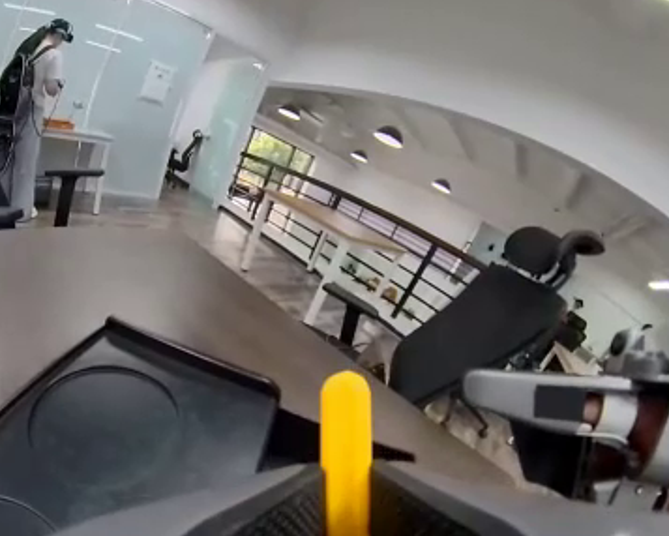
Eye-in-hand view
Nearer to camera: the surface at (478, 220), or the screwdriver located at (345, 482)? screwdriver located at (345, 482)
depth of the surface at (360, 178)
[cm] 491.2
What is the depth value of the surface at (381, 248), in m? 2.050
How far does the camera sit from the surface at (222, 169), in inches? 170.1
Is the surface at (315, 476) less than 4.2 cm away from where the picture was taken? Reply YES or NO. NO
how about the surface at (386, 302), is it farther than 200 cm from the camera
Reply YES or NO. YES
